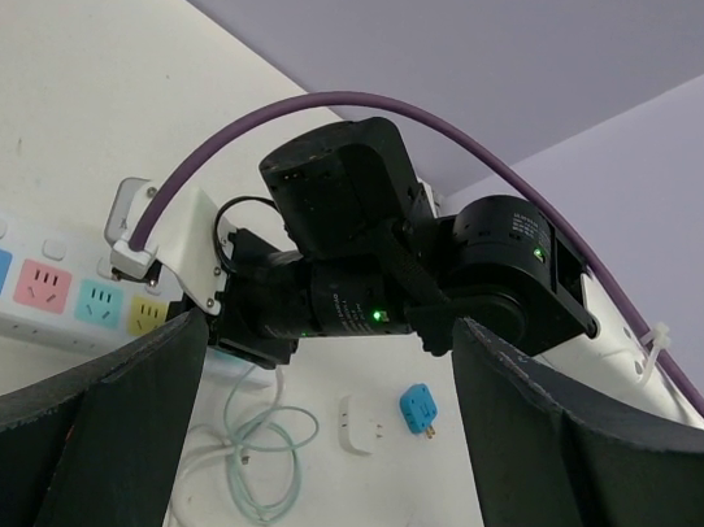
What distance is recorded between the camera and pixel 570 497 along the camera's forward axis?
7.2 centimetres

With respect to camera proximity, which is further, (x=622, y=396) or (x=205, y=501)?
(x=205, y=501)

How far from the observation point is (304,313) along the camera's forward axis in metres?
0.299

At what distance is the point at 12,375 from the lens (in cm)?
35.2

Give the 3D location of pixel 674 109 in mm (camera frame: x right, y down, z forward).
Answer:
(548, -261, 860)

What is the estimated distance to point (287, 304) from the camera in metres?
0.302

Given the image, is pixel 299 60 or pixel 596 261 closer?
pixel 596 261

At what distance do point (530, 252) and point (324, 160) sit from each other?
108 mm

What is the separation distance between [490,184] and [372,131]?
0.877 meters

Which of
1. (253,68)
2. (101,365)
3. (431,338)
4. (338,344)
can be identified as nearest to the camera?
(101,365)

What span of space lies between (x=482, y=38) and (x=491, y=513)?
0.748m

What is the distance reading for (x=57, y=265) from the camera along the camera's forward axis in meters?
0.390

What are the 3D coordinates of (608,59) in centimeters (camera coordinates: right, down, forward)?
(40.0, -31.9, 79.1)

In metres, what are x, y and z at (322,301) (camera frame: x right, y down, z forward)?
(-0.017, 0.022, 0.289)

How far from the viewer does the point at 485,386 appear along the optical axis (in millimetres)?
116

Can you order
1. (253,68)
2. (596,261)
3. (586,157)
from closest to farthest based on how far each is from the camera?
(596,261) → (253,68) → (586,157)

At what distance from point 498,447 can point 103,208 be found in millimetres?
438

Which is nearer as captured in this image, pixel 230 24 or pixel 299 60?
pixel 230 24

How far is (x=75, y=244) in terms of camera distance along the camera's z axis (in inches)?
15.97

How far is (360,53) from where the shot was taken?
74.1 cm

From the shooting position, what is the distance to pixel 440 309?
0.246m

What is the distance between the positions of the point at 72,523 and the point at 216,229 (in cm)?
23.4

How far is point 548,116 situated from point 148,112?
0.680m
